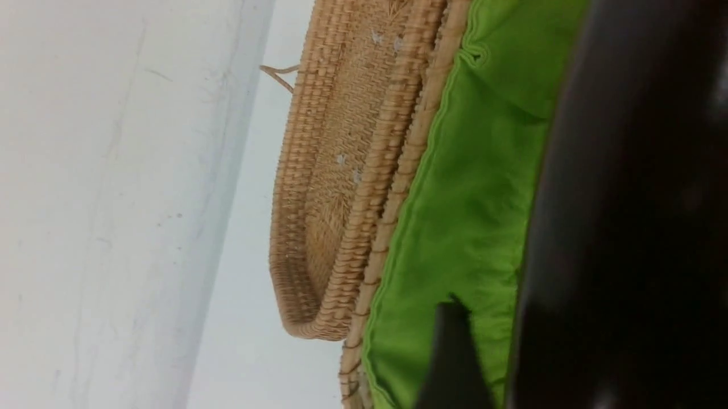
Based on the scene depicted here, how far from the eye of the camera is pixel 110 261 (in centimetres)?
53.3

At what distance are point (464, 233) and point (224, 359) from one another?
407 millimetres

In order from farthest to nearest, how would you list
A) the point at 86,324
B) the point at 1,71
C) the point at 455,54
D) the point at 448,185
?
the point at 86,324 → the point at 1,71 → the point at 448,185 → the point at 455,54

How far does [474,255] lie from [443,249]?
0.021m

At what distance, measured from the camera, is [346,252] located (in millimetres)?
250

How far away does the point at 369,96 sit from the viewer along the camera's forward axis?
0.341 metres

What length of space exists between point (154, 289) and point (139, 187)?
12.6 centimetres

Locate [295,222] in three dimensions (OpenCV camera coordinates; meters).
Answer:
(-0.054, 0.009, 0.389)

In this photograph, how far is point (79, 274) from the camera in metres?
0.513

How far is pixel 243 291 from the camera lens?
523 mm

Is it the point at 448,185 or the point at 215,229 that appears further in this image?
the point at 215,229

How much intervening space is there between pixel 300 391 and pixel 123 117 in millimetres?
303

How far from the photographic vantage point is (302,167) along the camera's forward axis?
0.391m

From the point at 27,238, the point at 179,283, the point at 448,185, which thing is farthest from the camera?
the point at 179,283

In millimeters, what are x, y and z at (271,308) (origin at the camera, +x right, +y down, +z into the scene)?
(-90, 93, 487)

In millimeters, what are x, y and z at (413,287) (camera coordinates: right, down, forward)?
(21, 34, 230)

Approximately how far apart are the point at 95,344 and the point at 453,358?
22.15 inches

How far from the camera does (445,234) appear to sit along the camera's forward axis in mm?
231

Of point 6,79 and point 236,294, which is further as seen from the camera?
point 236,294

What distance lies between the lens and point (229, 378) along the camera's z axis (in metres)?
0.555

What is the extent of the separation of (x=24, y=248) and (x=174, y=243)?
0.142m

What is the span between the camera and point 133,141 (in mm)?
502

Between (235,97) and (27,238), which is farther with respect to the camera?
(235,97)
